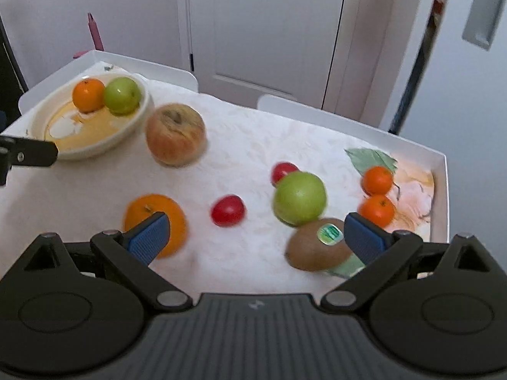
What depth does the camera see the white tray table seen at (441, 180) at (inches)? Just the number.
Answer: 12.0
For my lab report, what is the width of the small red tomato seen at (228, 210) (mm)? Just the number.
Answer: 36
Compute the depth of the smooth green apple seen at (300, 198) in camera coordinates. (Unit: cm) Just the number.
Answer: 26.6
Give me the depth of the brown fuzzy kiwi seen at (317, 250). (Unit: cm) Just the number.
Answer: 23.5
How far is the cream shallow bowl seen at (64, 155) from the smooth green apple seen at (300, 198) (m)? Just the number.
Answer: 0.284
